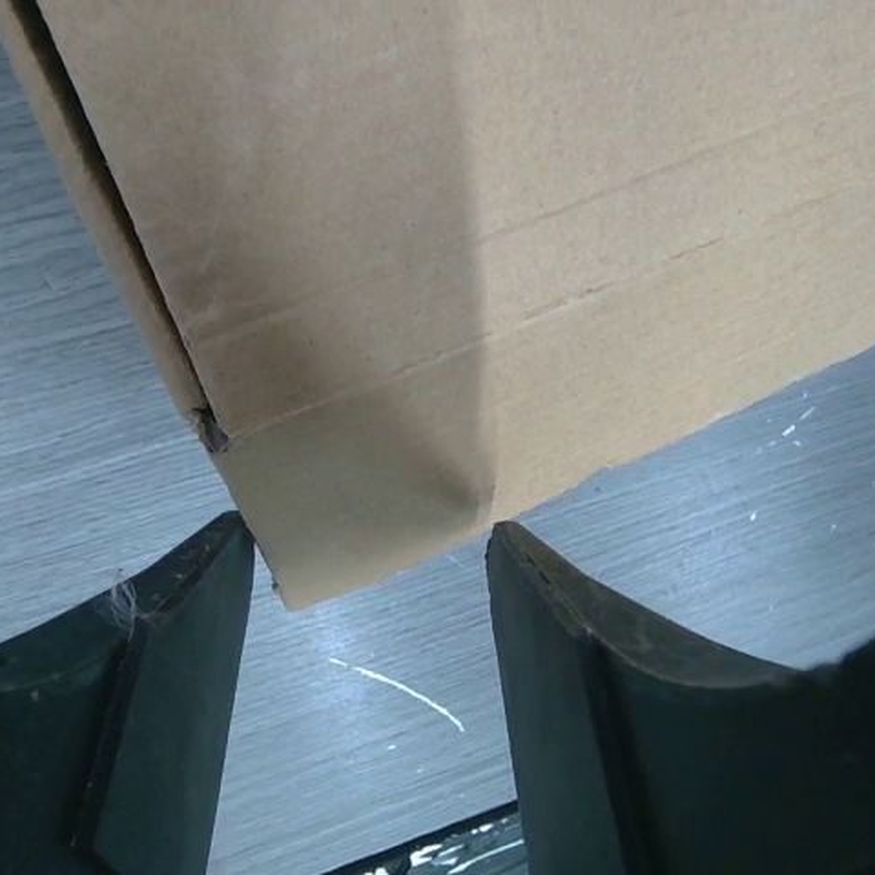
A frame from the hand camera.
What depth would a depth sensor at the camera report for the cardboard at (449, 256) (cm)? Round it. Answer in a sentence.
The camera is 12 cm from the cardboard.

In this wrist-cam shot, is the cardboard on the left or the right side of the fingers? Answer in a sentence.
The answer is right.

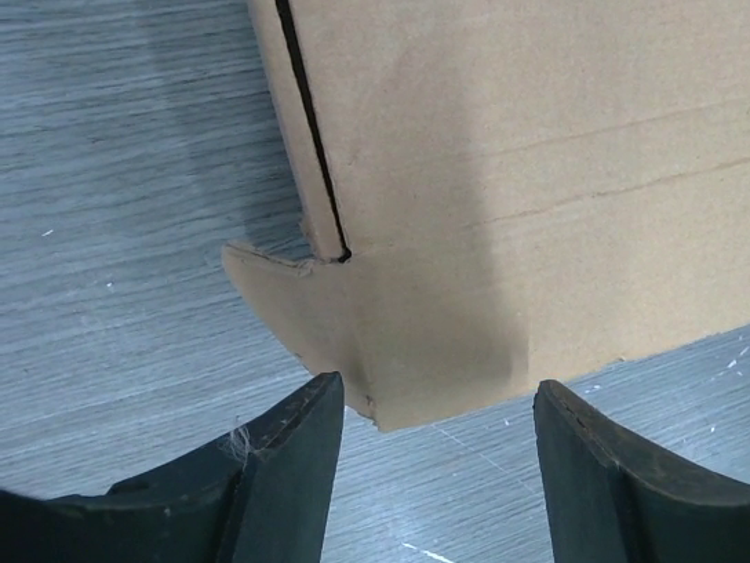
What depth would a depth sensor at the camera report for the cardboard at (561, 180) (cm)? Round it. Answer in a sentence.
The camera is 13 cm from the cardboard.

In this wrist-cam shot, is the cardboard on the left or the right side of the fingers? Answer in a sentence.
The answer is right.

